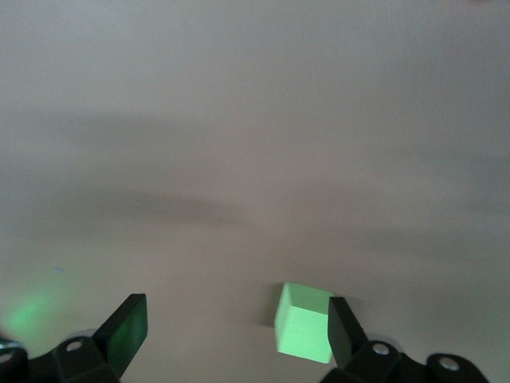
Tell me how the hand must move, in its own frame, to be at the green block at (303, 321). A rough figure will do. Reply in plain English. 0.06 metres to the right, 0.09 metres down and 0.16 metres forward from the fingertips.
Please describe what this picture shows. The picture shows a pale green block on a plain greyish surface, with the two black fingers of a gripper visible along the lower edge.
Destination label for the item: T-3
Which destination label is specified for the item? The specified destination label is T-3.
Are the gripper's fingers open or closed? The gripper's fingers are open, with a gap between them.
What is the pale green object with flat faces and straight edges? It is a small green block.
